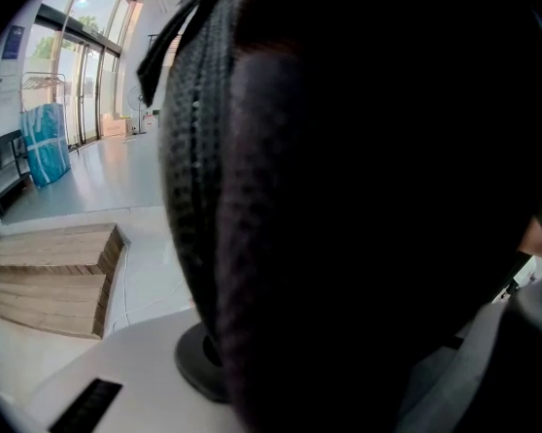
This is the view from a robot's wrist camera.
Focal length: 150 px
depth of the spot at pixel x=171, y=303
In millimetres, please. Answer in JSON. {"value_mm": 643}
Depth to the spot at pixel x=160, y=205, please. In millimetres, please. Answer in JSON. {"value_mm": 871}
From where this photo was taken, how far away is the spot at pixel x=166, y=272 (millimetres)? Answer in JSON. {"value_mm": 777}
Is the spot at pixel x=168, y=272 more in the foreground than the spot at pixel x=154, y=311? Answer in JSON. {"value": false}
